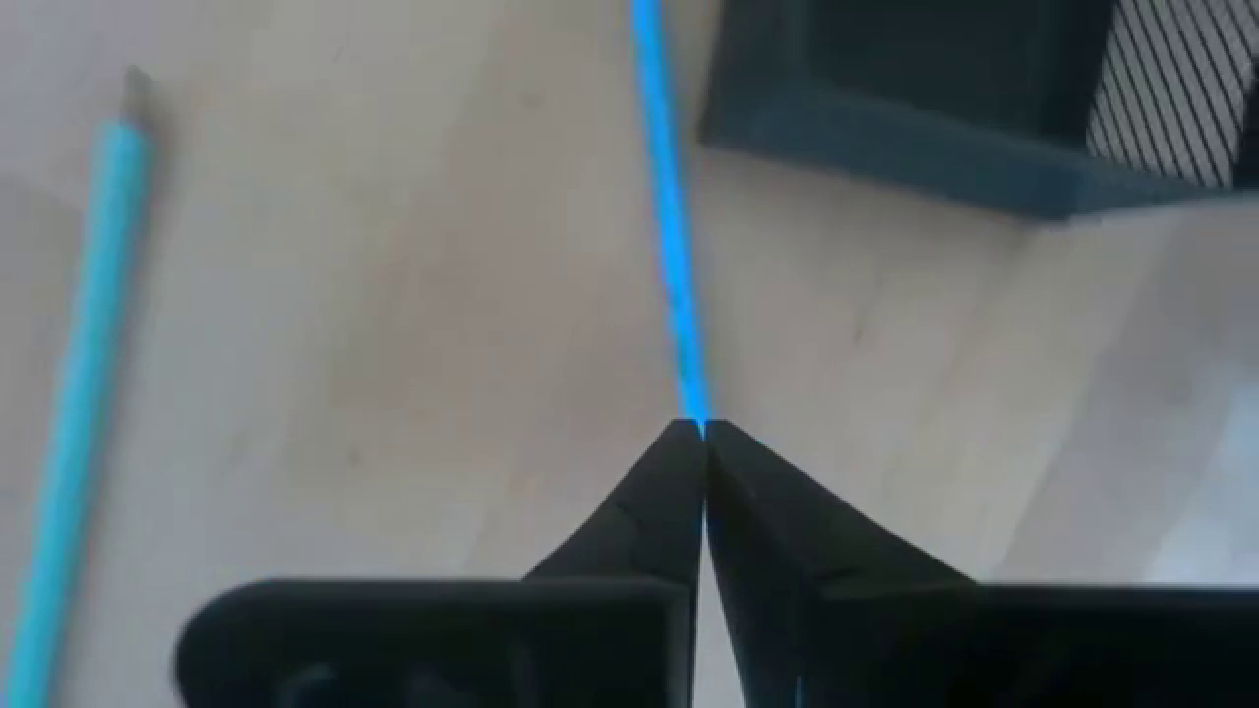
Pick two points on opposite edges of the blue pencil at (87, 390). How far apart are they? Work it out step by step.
True span ≈ 1.0 cm
Edges: (60, 386), (109, 394)
Span in pixels = √((109 - 60)² + (394 - 386)²) = 50 px
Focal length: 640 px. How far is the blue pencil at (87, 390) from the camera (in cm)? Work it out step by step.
Depth = focal length · true span / span in pixels = 640 · 1.0 / 50 = 12.8 cm
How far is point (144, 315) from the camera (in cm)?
13.7
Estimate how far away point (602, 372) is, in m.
0.157
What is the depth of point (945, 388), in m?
0.174
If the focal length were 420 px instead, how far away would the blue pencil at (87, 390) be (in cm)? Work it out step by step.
Depth = focal length · true span / span in pixels = 420 · 1.0 / 50 = 8.4 cm
